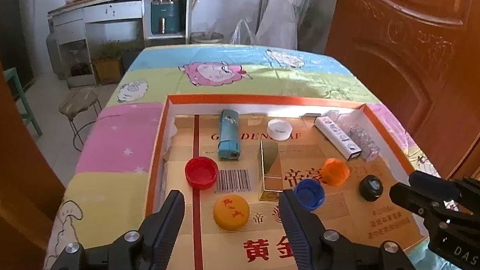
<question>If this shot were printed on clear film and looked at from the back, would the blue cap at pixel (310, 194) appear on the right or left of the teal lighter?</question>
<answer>left</answer>
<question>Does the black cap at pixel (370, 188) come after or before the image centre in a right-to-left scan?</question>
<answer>before</answer>
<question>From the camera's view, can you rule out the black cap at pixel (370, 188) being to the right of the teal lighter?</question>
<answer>no</answer>
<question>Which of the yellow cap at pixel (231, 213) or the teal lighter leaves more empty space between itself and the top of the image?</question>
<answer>the yellow cap</answer>
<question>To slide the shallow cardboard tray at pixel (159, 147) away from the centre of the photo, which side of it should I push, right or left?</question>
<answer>right</answer>
